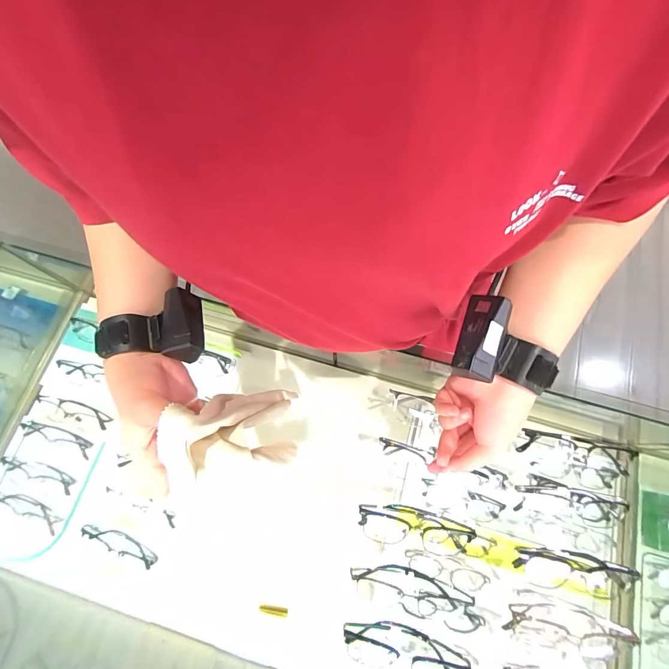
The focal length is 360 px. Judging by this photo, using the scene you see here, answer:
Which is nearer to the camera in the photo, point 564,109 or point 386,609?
point 564,109

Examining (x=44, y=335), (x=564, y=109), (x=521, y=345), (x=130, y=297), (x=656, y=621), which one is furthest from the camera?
(x=44, y=335)

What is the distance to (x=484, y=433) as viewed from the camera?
12.61 inches

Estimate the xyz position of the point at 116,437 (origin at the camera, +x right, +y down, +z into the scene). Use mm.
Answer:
(-412, 195, 675)

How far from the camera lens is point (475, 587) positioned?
597 millimetres

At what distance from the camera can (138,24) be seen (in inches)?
5.27

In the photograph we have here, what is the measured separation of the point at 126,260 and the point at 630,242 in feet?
1.420

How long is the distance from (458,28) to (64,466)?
0.843m

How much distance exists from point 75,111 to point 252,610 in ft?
2.333

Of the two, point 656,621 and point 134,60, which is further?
point 656,621

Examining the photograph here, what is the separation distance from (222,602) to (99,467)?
324mm

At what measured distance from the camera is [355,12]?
0.117 m

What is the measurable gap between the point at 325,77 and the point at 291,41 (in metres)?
0.016

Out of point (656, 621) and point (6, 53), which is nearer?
point (6, 53)

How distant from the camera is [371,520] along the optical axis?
64.0 centimetres

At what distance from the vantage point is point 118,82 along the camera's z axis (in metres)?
0.147

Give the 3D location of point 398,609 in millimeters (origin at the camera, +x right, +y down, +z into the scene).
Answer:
(106, 452, 587)

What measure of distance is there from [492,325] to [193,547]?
2.072ft

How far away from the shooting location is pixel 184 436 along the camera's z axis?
25.8 cm

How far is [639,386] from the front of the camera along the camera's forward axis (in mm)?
1365

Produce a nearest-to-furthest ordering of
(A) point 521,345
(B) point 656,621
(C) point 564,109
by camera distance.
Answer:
(C) point 564,109 → (A) point 521,345 → (B) point 656,621

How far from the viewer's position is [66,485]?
653 millimetres

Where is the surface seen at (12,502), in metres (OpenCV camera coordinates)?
(-0.578, 0.301, 0.641)
